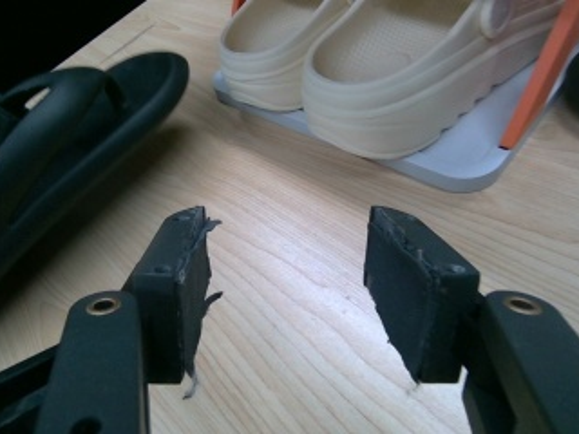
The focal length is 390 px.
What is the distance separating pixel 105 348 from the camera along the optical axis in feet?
0.190

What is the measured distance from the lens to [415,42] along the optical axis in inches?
9.81

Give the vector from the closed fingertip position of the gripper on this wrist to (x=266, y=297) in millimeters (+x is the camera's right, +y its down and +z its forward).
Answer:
(-12, 37, 107)

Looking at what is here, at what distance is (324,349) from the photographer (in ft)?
0.642

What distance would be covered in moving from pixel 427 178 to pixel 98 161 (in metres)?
0.199

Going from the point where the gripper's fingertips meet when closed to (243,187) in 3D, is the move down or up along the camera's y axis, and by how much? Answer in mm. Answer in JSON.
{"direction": "up", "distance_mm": 29}

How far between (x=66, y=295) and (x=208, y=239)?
0.107 meters

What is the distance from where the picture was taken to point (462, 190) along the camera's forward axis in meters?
0.227

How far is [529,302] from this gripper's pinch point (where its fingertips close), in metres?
0.059

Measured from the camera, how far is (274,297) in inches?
8.60

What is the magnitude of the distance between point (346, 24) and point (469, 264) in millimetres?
215

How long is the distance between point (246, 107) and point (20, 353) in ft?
0.779

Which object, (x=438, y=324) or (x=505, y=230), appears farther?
(x=505, y=230)

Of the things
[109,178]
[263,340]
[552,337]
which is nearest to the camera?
[552,337]

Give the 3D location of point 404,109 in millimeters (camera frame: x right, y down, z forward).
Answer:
(60, -56, 211)

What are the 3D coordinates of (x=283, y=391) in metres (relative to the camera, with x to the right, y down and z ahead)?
(-0.003, 0.084, 0.188)

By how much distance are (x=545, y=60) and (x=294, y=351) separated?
0.190m

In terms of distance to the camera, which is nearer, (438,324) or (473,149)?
(438,324)

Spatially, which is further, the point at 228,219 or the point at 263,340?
the point at 228,219

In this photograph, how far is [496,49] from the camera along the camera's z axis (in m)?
0.227

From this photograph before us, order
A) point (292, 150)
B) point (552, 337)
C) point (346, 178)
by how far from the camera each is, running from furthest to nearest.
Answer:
point (292, 150) > point (346, 178) > point (552, 337)

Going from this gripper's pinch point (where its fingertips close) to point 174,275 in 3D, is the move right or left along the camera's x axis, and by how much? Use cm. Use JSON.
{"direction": "left", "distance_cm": 2.0}

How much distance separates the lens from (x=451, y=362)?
0.264 feet

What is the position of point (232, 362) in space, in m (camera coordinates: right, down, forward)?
(-0.030, 0.076, 0.202)

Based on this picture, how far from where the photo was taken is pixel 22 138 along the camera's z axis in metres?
0.204

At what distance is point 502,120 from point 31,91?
0.293m

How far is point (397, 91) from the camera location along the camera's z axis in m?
0.205
